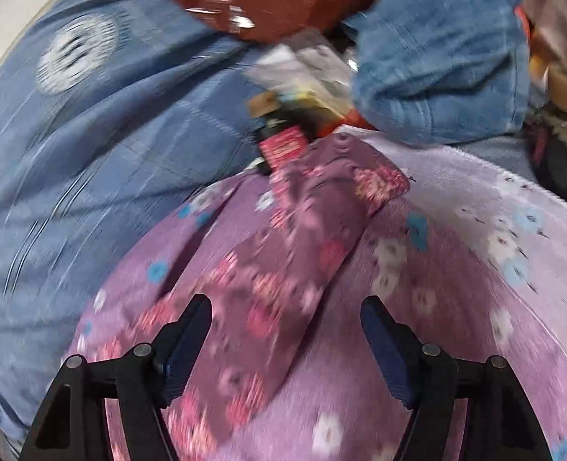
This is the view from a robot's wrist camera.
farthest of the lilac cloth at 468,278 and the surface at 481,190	The surface at 481,190.
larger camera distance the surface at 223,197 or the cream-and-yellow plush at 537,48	Cream-and-yellow plush not found.
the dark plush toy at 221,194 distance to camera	Not found.
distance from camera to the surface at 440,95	0.143 m.
